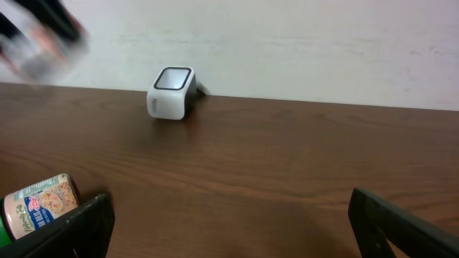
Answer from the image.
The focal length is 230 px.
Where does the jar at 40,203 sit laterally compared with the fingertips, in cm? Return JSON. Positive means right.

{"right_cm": -19.7}

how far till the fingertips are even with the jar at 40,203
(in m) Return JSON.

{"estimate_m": 0.114}

